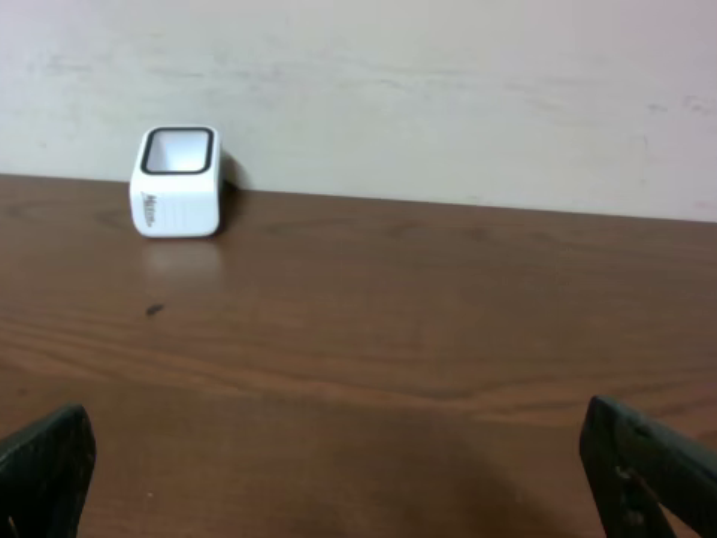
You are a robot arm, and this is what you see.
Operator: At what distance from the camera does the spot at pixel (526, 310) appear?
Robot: 42.1 cm.
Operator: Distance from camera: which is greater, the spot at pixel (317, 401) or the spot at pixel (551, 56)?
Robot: The spot at pixel (551, 56).
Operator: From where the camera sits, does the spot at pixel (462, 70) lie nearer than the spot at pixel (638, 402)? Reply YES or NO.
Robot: NO.
